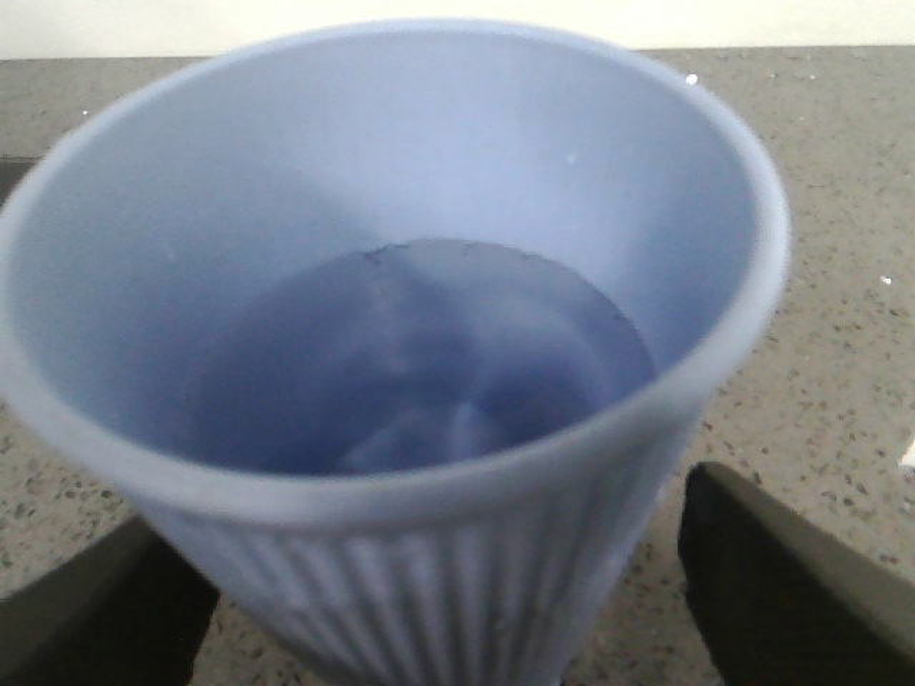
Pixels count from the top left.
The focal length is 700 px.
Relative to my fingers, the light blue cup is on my left.
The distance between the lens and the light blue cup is 9.8 cm.
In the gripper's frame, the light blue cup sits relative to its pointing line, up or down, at 5.9 cm up.
